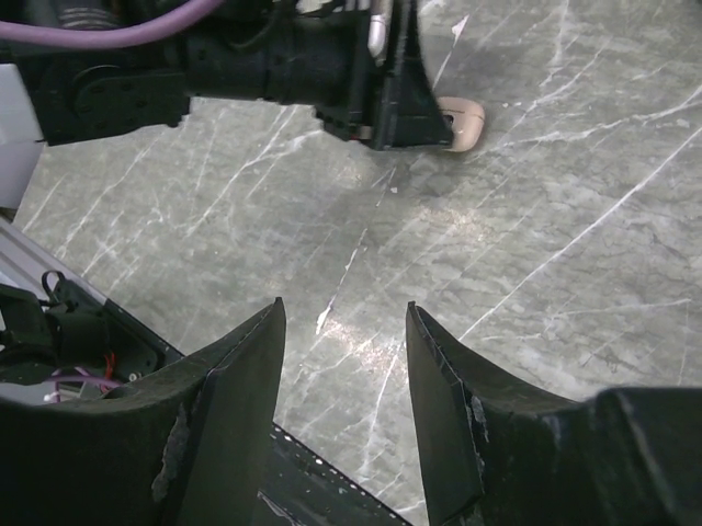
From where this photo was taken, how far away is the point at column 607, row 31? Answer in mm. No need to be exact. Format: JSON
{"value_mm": 351}
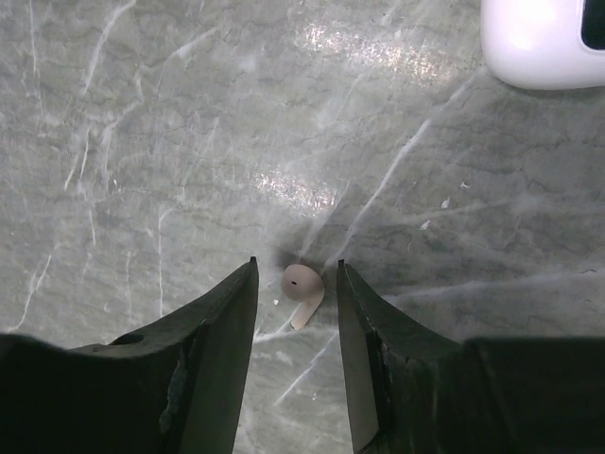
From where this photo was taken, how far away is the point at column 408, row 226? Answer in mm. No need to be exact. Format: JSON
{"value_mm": 137}
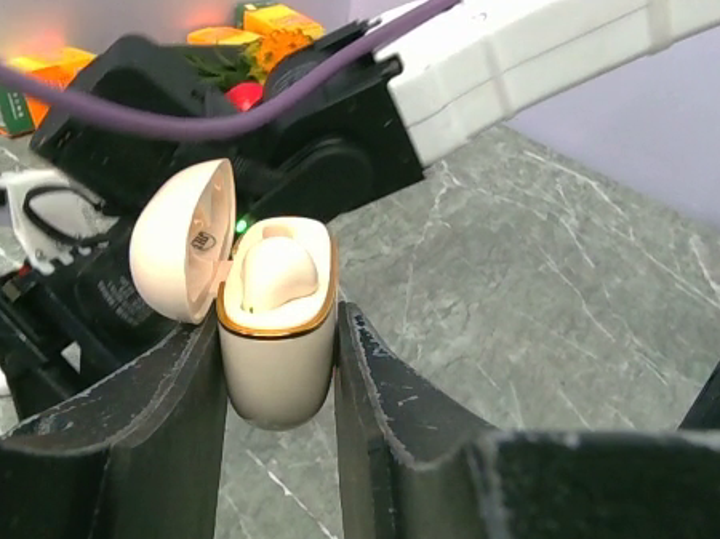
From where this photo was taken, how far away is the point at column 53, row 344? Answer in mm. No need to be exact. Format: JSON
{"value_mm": 305}
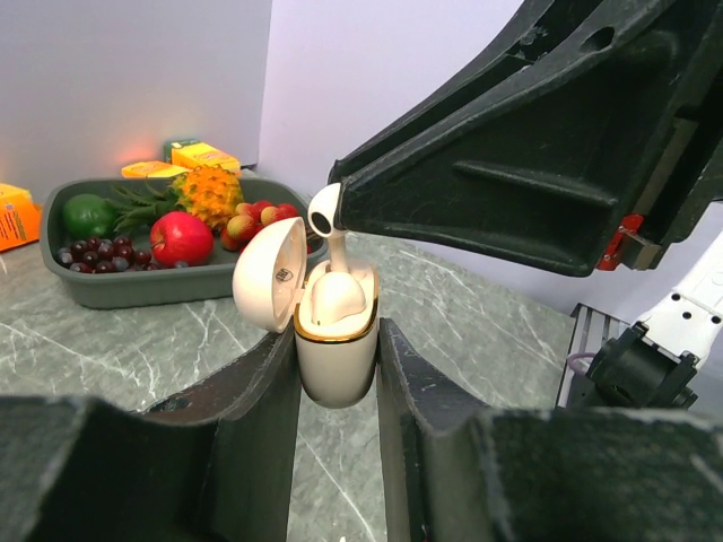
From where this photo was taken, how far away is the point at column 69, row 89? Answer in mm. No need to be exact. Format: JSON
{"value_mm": 616}
